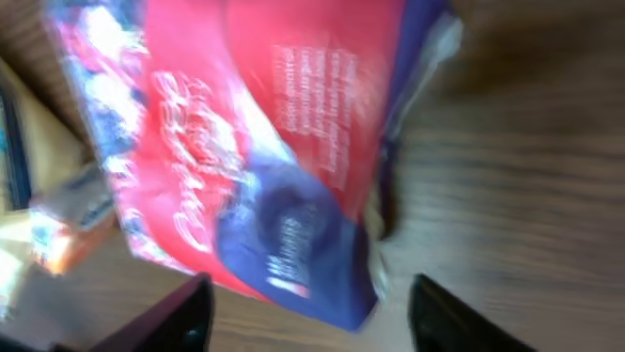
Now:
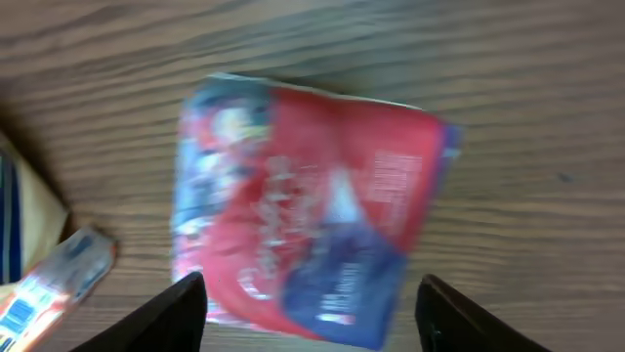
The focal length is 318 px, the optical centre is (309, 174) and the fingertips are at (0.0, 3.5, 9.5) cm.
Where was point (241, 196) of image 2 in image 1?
[142, 128]
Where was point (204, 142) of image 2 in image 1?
[81, 58]
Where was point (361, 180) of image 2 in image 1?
[271, 97]
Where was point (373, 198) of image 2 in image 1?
[291, 125]
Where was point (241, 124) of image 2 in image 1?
[109, 29]
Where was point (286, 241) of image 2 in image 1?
[203, 182]
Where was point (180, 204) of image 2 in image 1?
[98, 138]
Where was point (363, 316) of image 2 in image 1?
[323, 292]
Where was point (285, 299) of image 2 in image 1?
[221, 252]
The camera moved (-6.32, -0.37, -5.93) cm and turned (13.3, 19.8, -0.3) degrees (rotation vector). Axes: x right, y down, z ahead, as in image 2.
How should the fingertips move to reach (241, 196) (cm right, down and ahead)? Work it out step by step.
Same point in image 1: (142, 128)
Lens distortion: small
Corrected for the turn = (142, 128) rotated by (-13.3, -19.8, 0.3) degrees = (-35, 199)
Parallax in x = -35 − 241 = -276 px
Pixels from centre = -35 − 309 = -344 px
Depth = (focal length × move right − pixels from centre × move ahead) / parallax = (318 × (-6.32) − (-344) × (-5.93)) / (-276) = (-2009.76 − 2039.92) / (-276) = -4049.68 / (-276) = 14.7 cm
Right of the camera = (x − centre x) × depth / focal length = (241 − 309) × 14.7 / 318 = -3.1 cm
Down from the camera = (y − centre y) × depth / focal length = (196 − 174) × 14.7 / 318 = 1.0 cm
Offset = (right, down, depth) − fingertips = (-3.1, 1.0, 14.7) − (0.0, 3.5, 9.5) = (-3.1, -2.5, 5.2) cm
Between the fingers? no
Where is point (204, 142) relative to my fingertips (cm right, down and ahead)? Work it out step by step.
Same point in image 1: (81, 58)
Lens distortion: small
Corrected for the turn = (81, 58) rotated by (-13.3, -19.8, 0.3) degrees = (-121, 106)
Parallax in x = -121 − 204 = -325 px
Pixels from centre = -121 − 309 = -430 px
Depth = (focal length × move right − pixels from centre × move ahead) / parallax = (318 × (-6.32) − (-430) × (-5.93)) / (-325) = (-2009.76 − 2549.9) / (-325) = -4559.66 / (-325) = 14.0 cm
Right of the camera = (x − centre x) × depth / focal length = (204 − 309) × 14.0 / 318 = -4.6 cm
Down from the camera = (y − centre y) × depth / focal length = (142 − 174) × 14.0 / 318 = -1.4 cm
Offset = (right, down, depth) − fingertips = (-4.6, -1.4, 14.0) − (0.0, 3.5, 9.5) = (-4.6, -4.9, 4.5) cm
Between the fingers? no
